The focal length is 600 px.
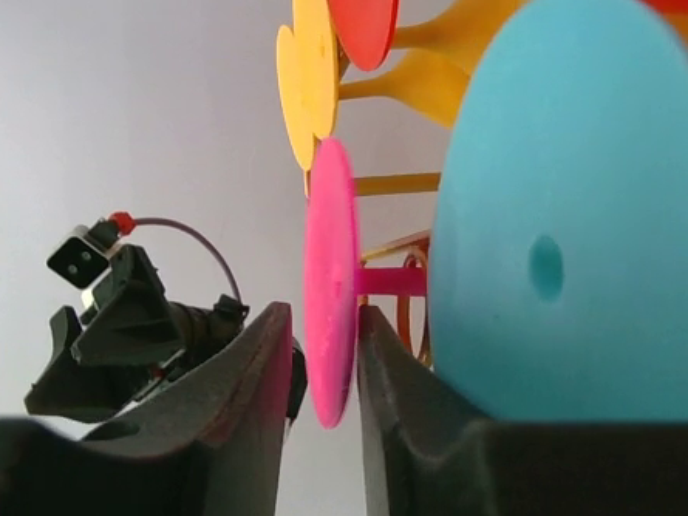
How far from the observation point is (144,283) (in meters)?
0.449

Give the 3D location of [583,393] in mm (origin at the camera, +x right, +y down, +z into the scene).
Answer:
(29, 16, 73)

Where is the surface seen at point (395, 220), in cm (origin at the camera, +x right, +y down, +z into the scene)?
(7.8, -5.9, 92.3)

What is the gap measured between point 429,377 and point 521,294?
2.1 cm

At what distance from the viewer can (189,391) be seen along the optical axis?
0.300 ft

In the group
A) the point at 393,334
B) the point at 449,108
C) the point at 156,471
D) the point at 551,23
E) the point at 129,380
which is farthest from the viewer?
the point at 129,380

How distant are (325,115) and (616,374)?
0.185m

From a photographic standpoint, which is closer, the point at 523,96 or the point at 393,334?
the point at 523,96

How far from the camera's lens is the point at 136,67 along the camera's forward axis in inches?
33.30

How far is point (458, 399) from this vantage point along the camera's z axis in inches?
3.48

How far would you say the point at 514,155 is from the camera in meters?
0.087

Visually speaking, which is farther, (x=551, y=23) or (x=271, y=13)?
(x=271, y=13)

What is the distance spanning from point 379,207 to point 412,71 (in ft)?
1.989

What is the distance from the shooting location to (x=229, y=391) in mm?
92

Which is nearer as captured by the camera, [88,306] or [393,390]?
[393,390]

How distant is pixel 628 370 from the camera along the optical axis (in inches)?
2.55

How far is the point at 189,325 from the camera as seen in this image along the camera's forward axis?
1.578 ft

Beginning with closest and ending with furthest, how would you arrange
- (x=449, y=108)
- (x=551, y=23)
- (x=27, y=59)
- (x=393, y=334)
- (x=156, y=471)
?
(x=156, y=471), (x=551, y=23), (x=393, y=334), (x=449, y=108), (x=27, y=59)

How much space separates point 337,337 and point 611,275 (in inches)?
3.31

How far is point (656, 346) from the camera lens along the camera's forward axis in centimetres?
6.0

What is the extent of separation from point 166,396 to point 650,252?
6.8 cm

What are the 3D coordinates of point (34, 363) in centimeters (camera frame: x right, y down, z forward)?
(-43.0, 14.7, 84.0)
